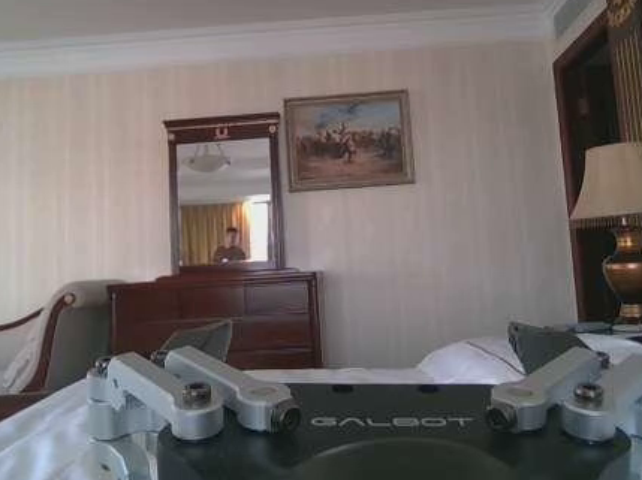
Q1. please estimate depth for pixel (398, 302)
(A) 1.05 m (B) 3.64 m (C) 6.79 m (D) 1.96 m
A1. B

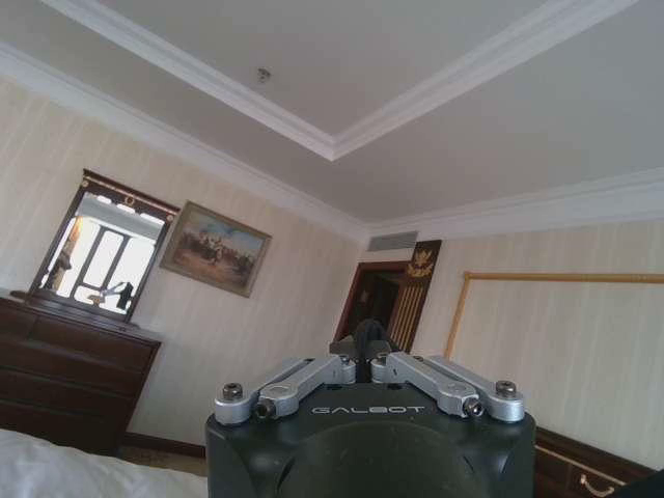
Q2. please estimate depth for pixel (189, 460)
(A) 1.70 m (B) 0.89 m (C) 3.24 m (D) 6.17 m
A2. C

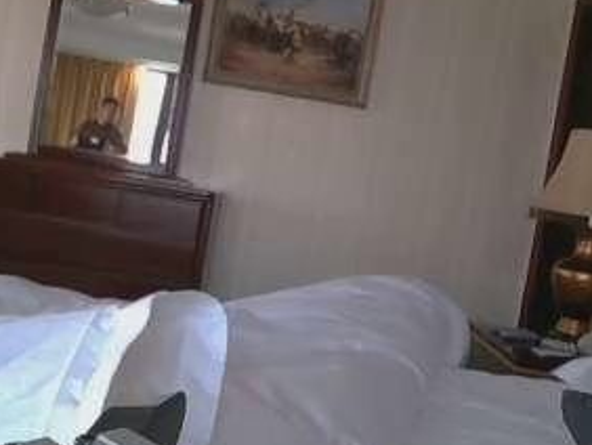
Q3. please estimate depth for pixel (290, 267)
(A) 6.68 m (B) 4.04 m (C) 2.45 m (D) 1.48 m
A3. B

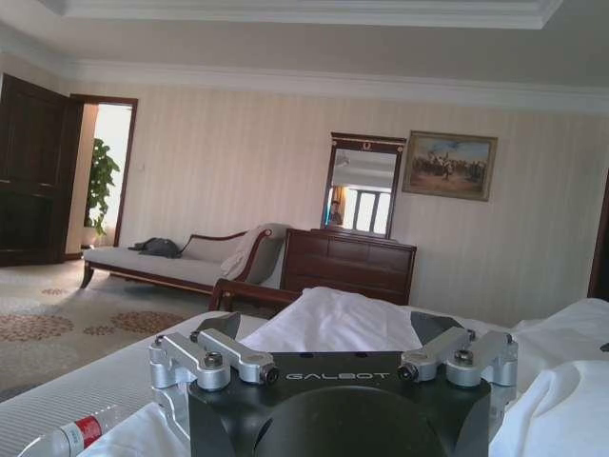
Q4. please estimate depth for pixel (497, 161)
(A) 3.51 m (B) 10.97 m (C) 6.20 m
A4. A

